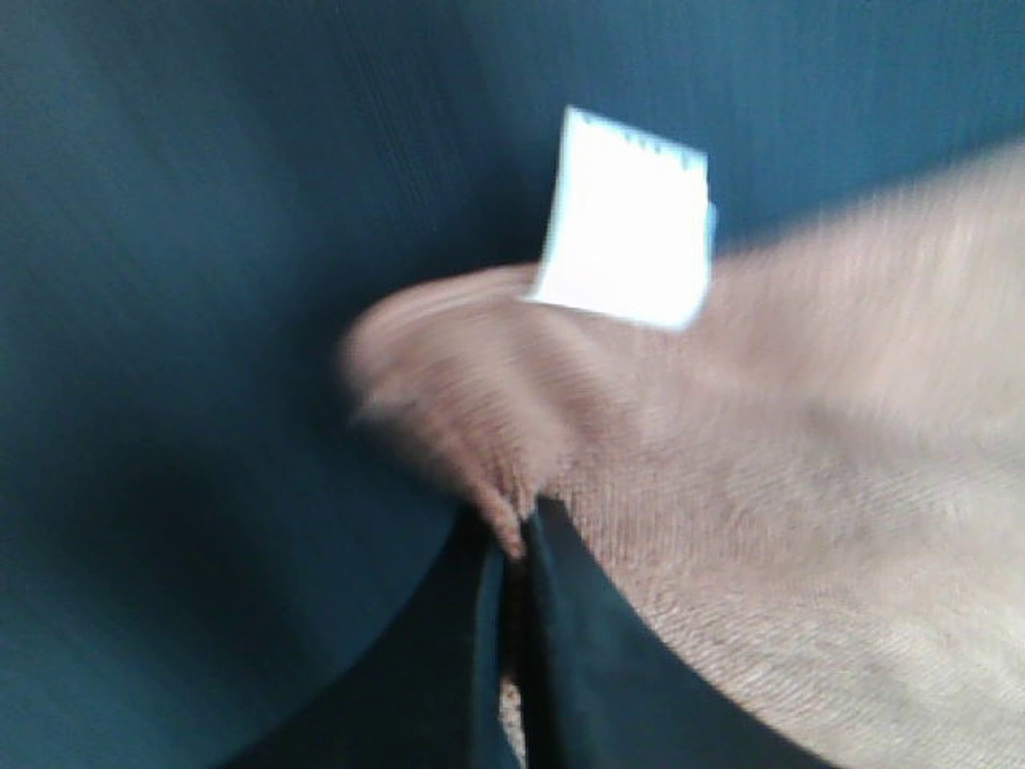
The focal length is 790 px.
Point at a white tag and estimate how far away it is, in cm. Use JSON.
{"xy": [631, 225], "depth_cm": 14.5}
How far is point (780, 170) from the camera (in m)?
0.15
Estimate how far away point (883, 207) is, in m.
0.16
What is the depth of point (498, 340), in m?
0.14
